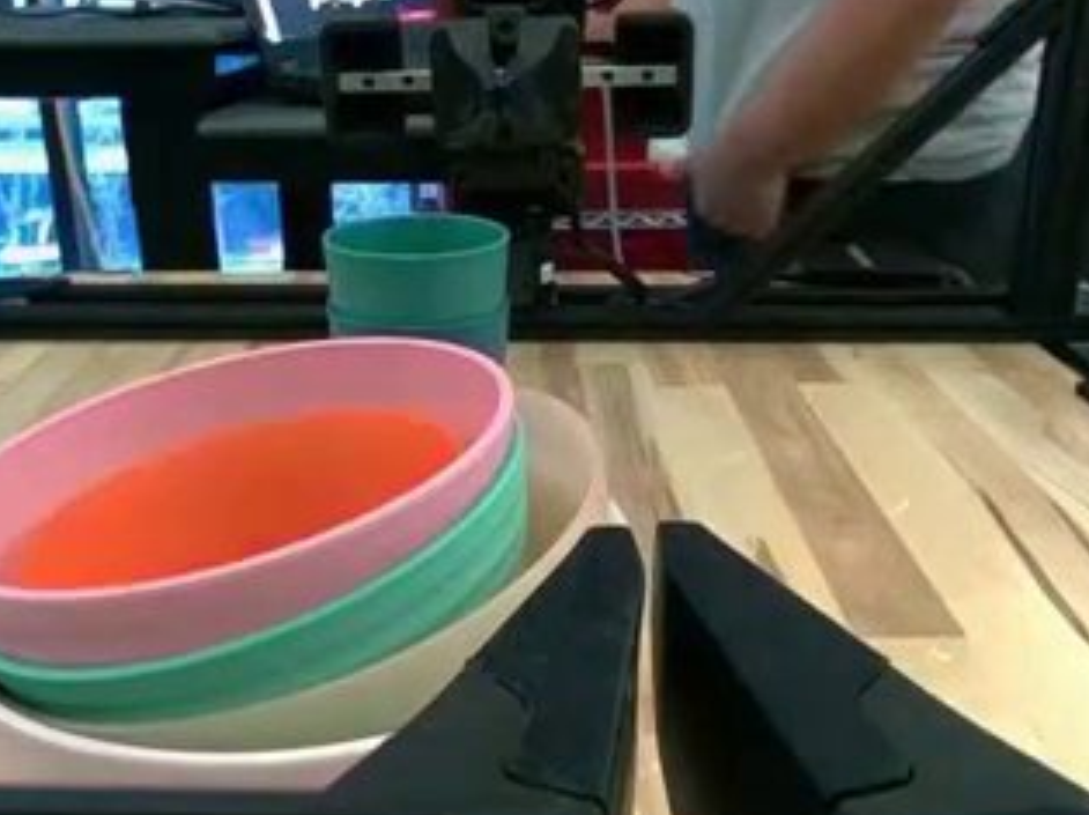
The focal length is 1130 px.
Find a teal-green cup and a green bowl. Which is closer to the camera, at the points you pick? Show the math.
Teal-green cup: at (417, 265), depth ≈ 43.6 cm
Green bowl: at (348, 636), depth ≈ 23.4 cm
Comparison: 23.4 < 43.6
Closer: green bowl
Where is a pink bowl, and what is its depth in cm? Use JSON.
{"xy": [161, 619], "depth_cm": 22.3}
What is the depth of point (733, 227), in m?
0.850
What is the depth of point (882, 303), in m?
0.781
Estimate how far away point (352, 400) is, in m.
0.346
